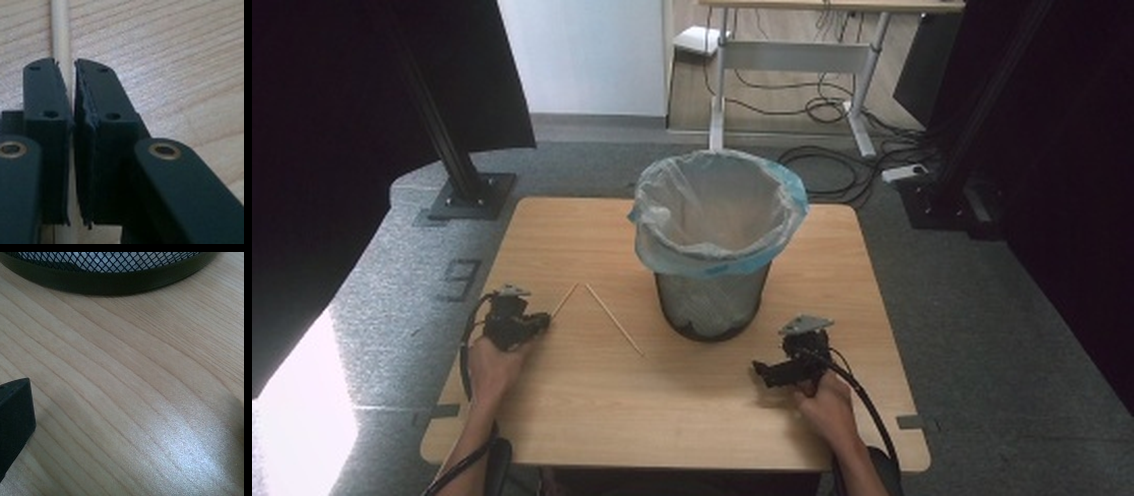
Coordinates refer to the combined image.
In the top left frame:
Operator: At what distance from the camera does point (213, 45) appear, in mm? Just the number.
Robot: 139
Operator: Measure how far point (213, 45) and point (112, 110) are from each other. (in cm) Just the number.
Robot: 6.9
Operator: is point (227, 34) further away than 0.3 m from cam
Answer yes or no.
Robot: no
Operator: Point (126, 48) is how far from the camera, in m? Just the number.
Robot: 0.129
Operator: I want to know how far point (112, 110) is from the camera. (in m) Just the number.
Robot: 0.083
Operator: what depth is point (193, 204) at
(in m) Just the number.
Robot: 0.065
